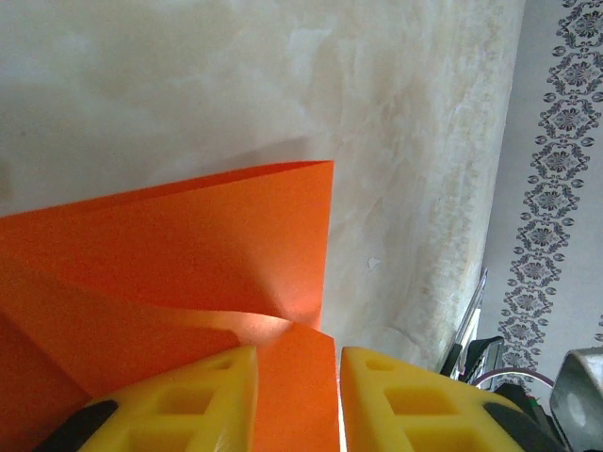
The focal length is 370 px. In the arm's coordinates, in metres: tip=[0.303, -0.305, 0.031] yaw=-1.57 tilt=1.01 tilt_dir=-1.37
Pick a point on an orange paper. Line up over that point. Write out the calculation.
Orange paper: at (126, 287)
Where the gripper would land: (268, 352)
Error right in the picture ~ -0.034 m
Error up in the picture ~ 0.031 m
Picture right, in the arm's axes = (cos(yaw), sin(yaw)) = (cos(-1.57), sin(-1.57)) = (0.001, -1.000)
Picture up, in the arm's axes = (-sin(yaw), cos(yaw)) = (1.000, 0.001)
Move = error right * picture right + error up * picture up = -0.034 * (0.001, -1.000) + 0.031 * (1.000, 0.001) = (0.031, 0.034) m
Target = tip + move = (0.303, -0.305) + (0.031, 0.034) = (0.334, -0.271) m
Length of the move = sqrt(0.031**2 + 0.034**2) = 0.046 m
Lined up already (within 0.02 m)? 0.046 >= 0.02, so no
